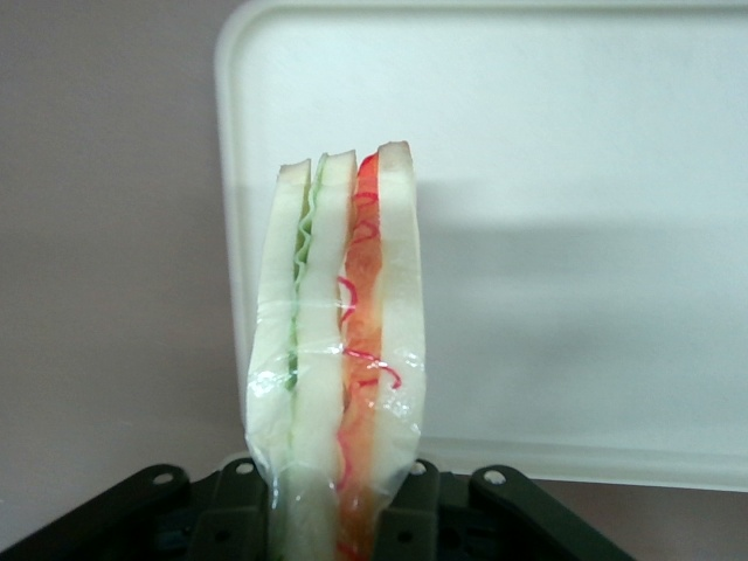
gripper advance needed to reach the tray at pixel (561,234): 3.9 inches.
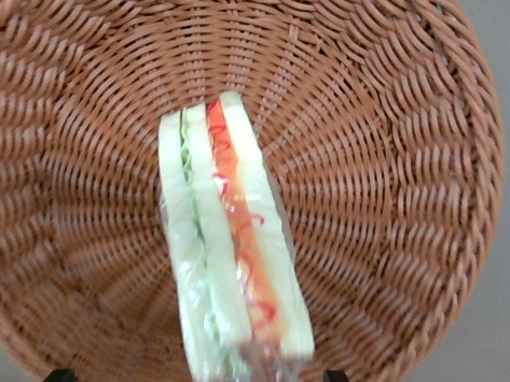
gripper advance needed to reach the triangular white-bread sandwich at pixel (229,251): 0.7 inches.
